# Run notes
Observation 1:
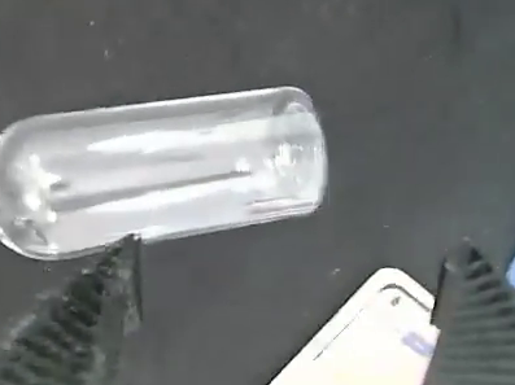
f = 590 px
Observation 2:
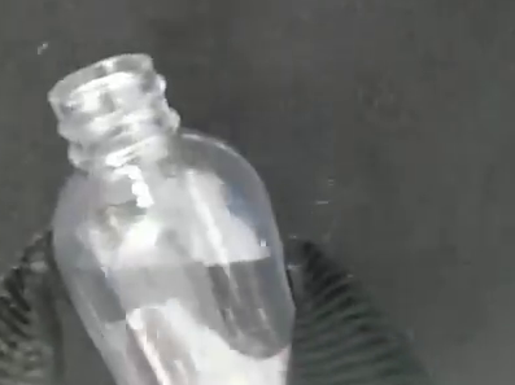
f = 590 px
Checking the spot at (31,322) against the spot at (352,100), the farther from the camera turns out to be the spot at (352,100).
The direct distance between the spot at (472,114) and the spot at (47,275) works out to 105 mm.
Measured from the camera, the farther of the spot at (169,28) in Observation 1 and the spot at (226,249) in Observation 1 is the spot at (226,249) in Observation 1.
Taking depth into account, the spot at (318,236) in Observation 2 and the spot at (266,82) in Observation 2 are 41 mm apart.
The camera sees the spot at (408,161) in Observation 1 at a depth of 231 mm.
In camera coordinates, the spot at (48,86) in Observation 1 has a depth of 169 mm.
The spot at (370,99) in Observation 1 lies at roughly 213 mm from the camera.
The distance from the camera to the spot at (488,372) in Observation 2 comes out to 173 mm.
